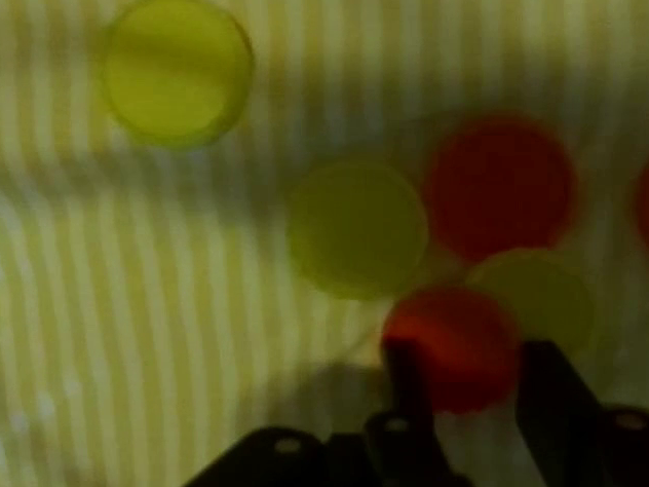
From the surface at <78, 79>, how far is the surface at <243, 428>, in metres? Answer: 0.089m
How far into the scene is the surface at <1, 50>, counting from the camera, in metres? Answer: 0.169m
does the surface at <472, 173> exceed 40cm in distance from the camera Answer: no
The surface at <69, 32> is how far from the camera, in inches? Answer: 6.6in
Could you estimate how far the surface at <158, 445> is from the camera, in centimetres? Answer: 18.7cm
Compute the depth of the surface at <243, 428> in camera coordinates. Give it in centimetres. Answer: 18.4cm
